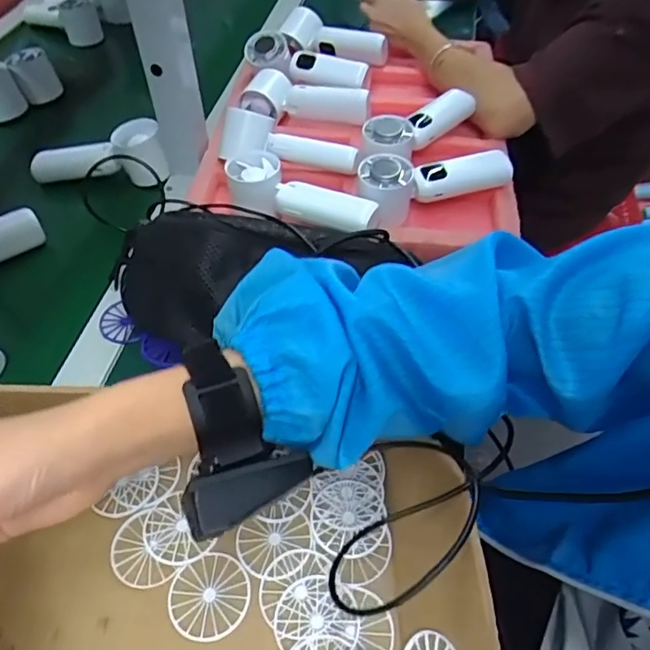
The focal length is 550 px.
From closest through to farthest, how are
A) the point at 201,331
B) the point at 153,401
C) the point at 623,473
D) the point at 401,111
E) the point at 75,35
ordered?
the point at 153,401
the point at 623,473
the point at 201,331
the point at 401,111
the point at 75,35

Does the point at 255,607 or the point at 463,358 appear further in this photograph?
the point at 255,607

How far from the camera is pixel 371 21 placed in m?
0.763

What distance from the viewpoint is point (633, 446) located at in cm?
30.8

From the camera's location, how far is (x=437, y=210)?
0.569m

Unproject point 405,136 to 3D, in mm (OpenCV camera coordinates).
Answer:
(84, -198, 576)

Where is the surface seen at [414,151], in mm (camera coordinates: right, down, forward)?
(102, -198, 626)

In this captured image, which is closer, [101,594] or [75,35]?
[101,594]

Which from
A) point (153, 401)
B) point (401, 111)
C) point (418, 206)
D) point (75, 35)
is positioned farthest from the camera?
point (75, 35)

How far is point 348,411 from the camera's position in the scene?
300 mm

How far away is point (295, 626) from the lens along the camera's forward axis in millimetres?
334

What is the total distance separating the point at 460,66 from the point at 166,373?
56.8cm

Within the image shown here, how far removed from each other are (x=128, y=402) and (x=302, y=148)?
0.382 meters

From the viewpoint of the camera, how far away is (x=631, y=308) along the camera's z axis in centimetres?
26.3

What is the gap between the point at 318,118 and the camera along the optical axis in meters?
0.662

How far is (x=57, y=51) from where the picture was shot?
930 mm

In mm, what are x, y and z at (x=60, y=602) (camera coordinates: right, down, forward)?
(-169, 177, 351)

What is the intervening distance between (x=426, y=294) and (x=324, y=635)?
0.699 feet

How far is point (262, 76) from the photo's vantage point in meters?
0.646

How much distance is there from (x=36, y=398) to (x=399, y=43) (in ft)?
2.186

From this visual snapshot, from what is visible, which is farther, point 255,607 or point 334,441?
point 255,607

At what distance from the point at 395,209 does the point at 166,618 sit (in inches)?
15.16

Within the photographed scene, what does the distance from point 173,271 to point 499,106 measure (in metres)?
0.442
